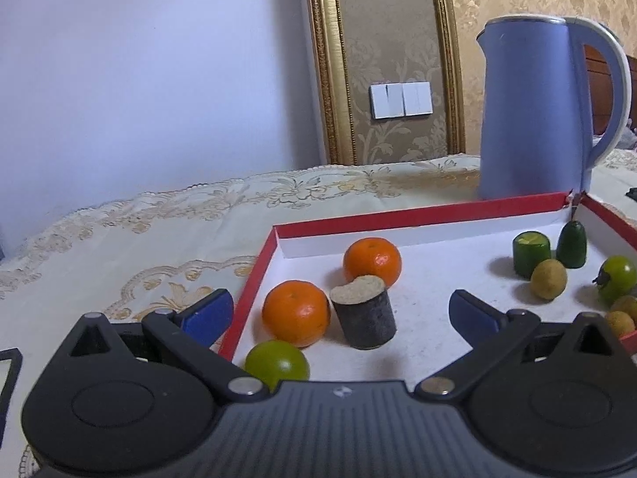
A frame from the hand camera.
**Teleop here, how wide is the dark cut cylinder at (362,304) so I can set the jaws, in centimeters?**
3 cm

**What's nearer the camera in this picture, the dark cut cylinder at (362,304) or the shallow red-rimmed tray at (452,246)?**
the dark cut cylinder

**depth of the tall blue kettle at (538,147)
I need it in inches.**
12 in

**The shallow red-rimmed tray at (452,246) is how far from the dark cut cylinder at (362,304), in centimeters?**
14 cm

